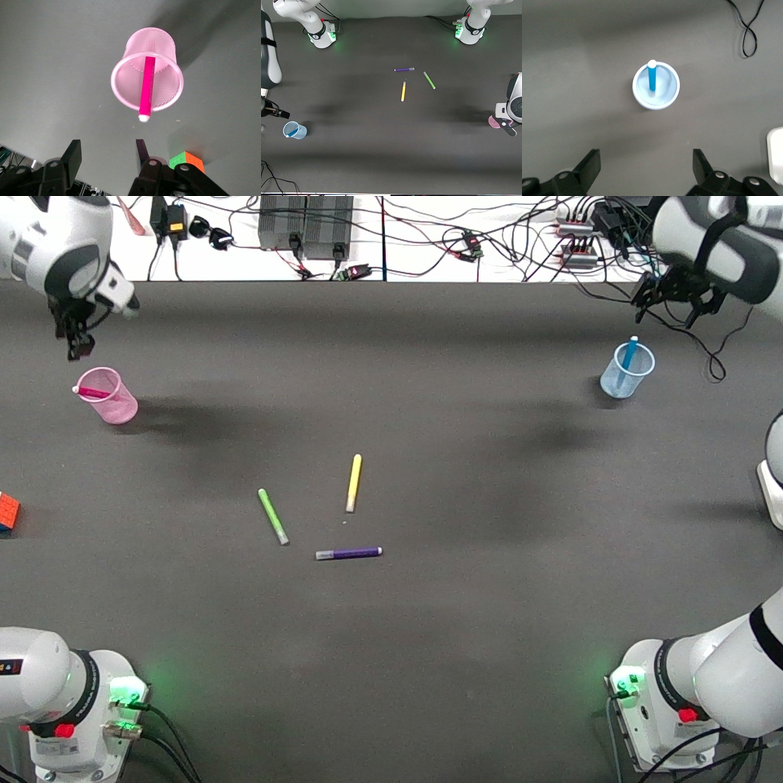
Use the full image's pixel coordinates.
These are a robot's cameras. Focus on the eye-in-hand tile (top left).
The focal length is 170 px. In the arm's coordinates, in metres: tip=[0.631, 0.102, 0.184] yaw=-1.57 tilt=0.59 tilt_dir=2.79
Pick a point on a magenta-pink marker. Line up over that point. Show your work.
Magenta-pink marker: pixel (146, 89)
Going straight down, the gripper lands at: (132, 78)
Gap right in the image: about 0.027 m
Gap up in the image: about 0.009 m (measured in the arm's xy plane; from this camera angle, the point appears below the landing spot)
Image right, in the arm's axes = (cos(yaw), sin(yaw)) = (cos(-1.57), sin(-1.57)) = (0.001, -1.000)
Image up, in the arm's axes = (-sin(yaw), cos(yaw)) = (1.000, 0.001)
Move = gap right * image right + gap up * image up = 0.027 * (0.001, -1.000) + 0.009 * (1.000, 0.001) = (0.009, -0.027) m
Goal = tip + move = (0.631, 0.102) + (0.009, -0.027) = (0.640, 0.075) m
Distance to move = sqrt(0.009^2 + (-0.027)^2) = 0.028 m
Lined up before the move (within 0.02 m)? 0.028 >= 0.02, so no
